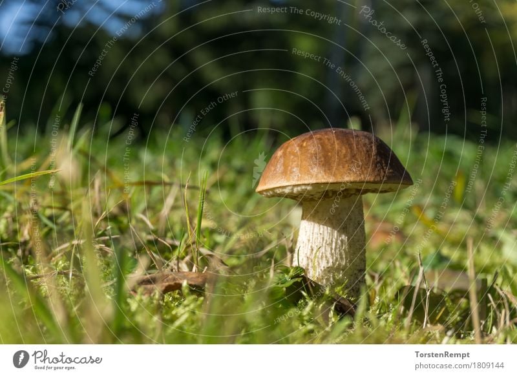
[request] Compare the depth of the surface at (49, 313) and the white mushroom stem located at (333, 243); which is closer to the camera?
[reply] That's the surface at (49, 313).
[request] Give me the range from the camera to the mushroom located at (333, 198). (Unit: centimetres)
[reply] It's 46.3 cm away.
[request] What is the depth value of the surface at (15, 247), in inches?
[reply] That's 18.9 in.
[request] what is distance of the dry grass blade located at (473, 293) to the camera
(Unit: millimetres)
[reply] Close to 415 mm.
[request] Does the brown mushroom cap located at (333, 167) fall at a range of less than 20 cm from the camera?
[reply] No
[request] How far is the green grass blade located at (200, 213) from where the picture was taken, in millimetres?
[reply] 420 mm.
